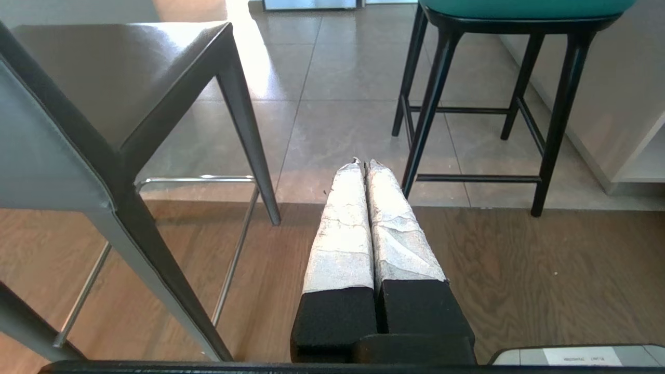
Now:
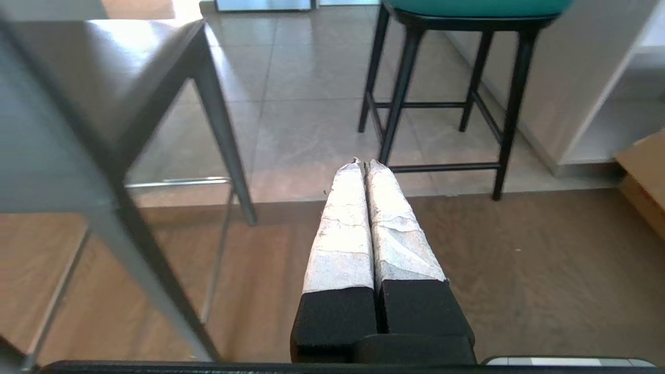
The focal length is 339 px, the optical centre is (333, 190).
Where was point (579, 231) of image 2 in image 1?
[631, 259]
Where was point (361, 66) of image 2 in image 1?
[402, 67]
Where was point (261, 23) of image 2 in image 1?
[306, 22]
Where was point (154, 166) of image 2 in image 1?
[190, 160]
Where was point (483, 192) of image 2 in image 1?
[521, 207]
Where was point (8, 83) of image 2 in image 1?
[7, 90]
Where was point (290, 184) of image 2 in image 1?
[318, 186]
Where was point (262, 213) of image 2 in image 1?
[287, 214]
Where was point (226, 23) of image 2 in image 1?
[272, 22]
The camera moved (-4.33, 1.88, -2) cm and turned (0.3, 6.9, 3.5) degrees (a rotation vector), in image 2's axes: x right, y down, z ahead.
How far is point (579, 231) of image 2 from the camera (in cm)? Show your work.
Same point in image 1: (631, 259)
Lens distortion: small
Without the rotation = (631, 259) rotated by (-0.3, -6.9, -3.5) degrees = (569, 239)
Disparity in x = 569 - 579 = -10 px
Pixels from centre = 569 - 333 = 236 px
Depth = (focal length * move right - pixels from centre * move ahead) / disparity = (339 * (-4.33) - 236 * (-2)) / (-10) = (-1467.87 - (-472)) / (-10) = -995.87 / (-10) = 99.6 cm
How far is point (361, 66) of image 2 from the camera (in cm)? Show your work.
Same point in image 1: (402, 67)
Lens distortion: small
Without the rotation = (402, 67) rotated by (-0.3, -6.9, -3.5) degrees = (353, 68)
Disparity in x = 353 - 361 = -8 px, too small to triangulate
Depth by eye: about 172.0 cm
